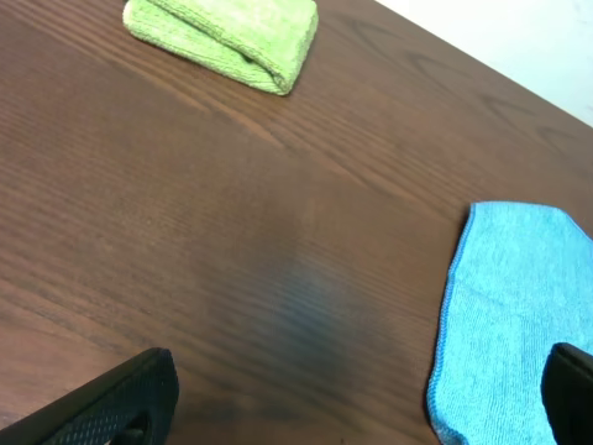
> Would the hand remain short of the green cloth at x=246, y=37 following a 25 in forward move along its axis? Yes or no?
No.
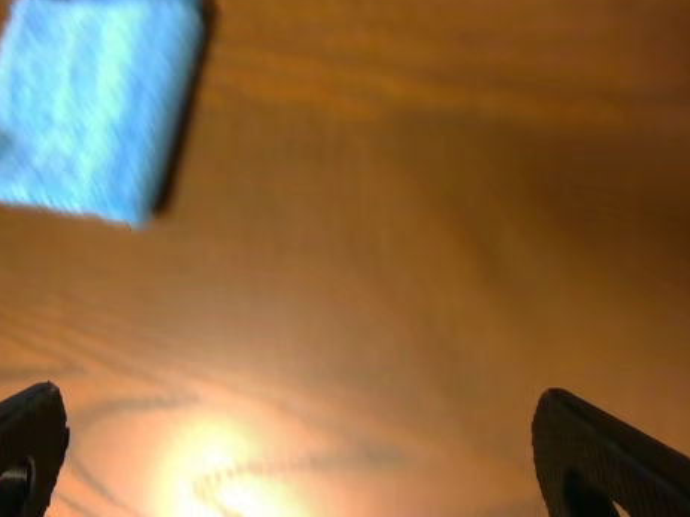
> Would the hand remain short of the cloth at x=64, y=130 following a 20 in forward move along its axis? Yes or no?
No.
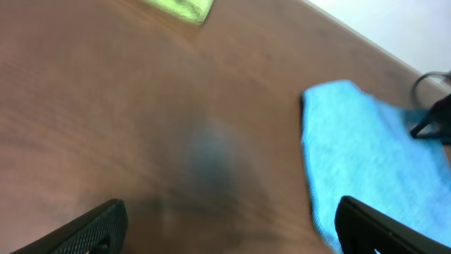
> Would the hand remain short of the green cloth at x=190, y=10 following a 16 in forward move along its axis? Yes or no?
No.
